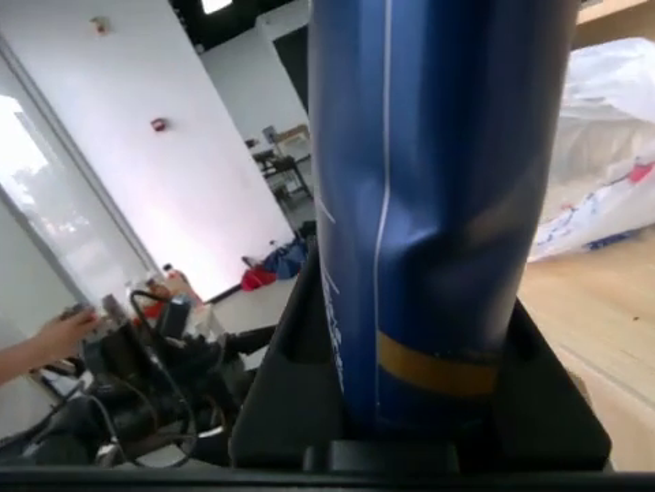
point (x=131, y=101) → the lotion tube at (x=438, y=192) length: 9 feet
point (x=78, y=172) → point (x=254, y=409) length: 10 feet
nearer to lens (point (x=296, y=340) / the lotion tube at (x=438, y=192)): the lotion tube at (x=438, y=192)
